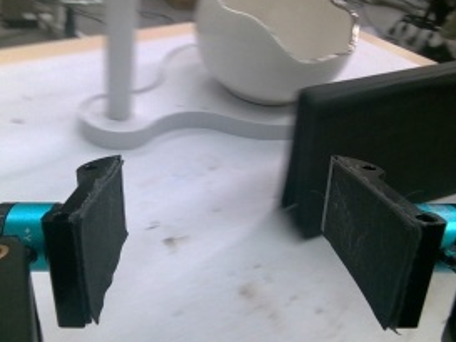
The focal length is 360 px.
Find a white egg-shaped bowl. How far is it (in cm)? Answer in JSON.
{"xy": [291, 62], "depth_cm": 26.4}
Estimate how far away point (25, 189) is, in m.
0.222
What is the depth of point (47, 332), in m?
0.160
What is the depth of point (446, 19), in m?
2.694
